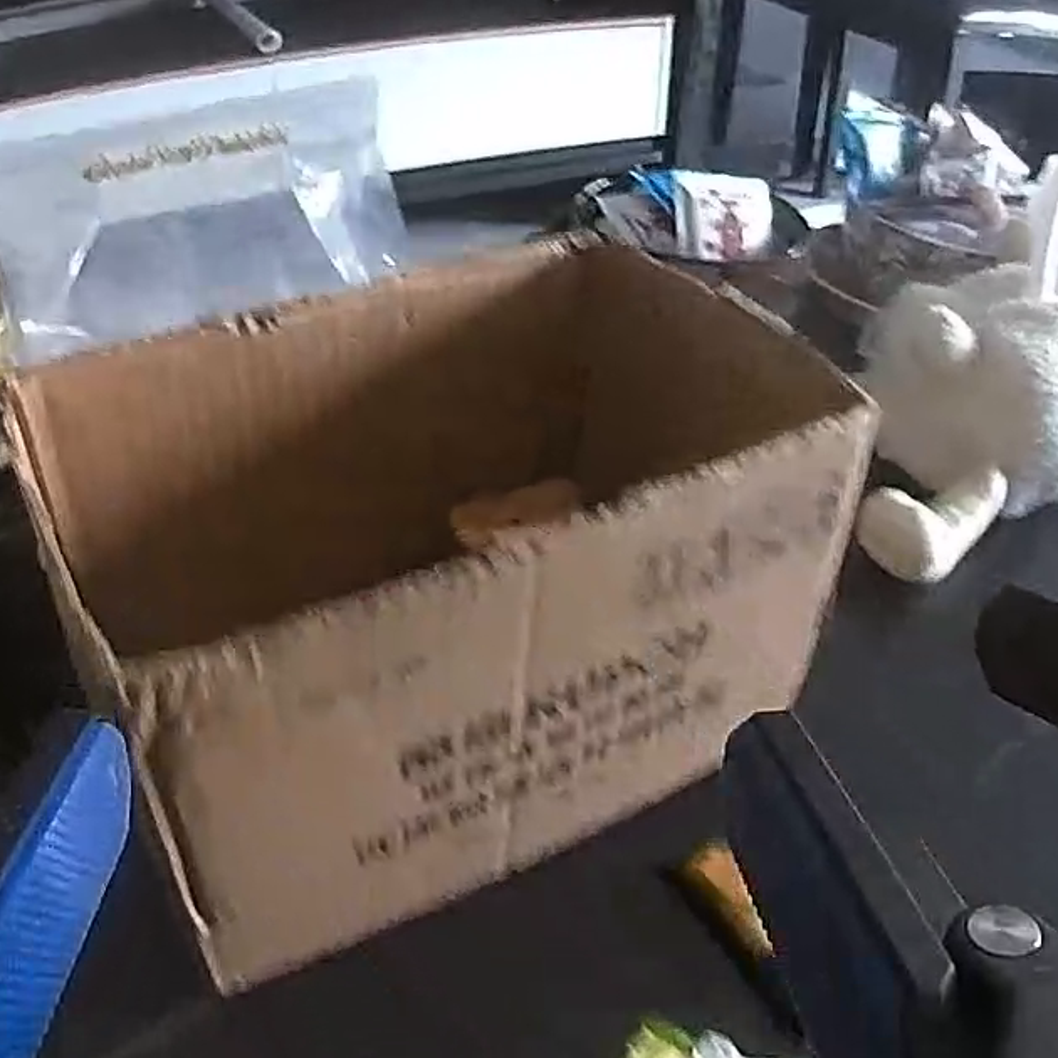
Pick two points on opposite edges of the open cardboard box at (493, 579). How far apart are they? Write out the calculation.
Real size ~ 20.5 cm
Opposite edges: (372, 286), (598, 832)
Apparent size = sqrt((598 - 372)**2 + (832 - 286)**2) = 591 px
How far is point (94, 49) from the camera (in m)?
1.374
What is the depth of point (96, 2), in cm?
145.3
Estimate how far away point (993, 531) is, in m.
0.473
